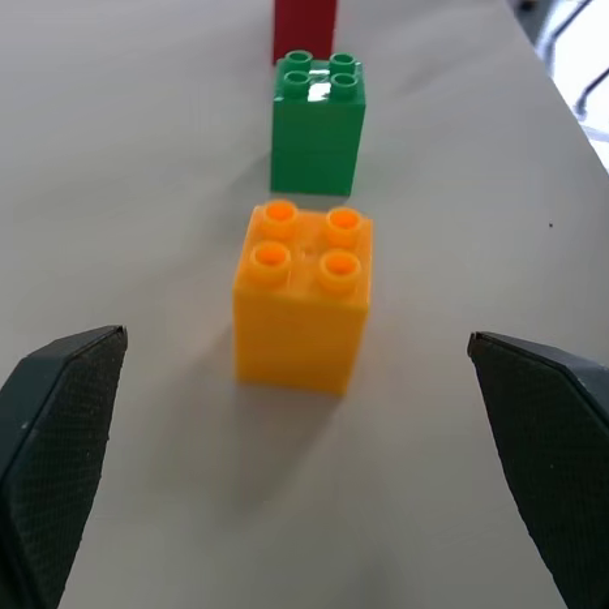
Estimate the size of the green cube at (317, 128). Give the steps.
Actual span: about 5.5 cm
Edge pixels: (314, 192), (321, 61)
Apparent span = sqrt((321 - 314)^2 + (192 - 61)^2) = 131 px
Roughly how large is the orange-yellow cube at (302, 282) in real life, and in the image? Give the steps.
Actual span: about 5.4 cm
Edge pixels: (291, 385), (311, 213)
Apparent span = sqrt((311 - 291)^2 + (385 - 213)^2) = 173 px
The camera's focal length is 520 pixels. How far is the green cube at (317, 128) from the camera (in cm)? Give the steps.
Distance from the camera = focal length * actual span / apparent span = 520 * 5.5 / 131 = 21.8 cm
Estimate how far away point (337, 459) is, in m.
0.15
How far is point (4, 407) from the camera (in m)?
0.07
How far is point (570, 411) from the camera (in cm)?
7.1
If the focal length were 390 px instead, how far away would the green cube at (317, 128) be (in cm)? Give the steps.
Distance from the camera = focal length * actual span / apparent span = 390 * 5.5 / 131 = 16.4 cm
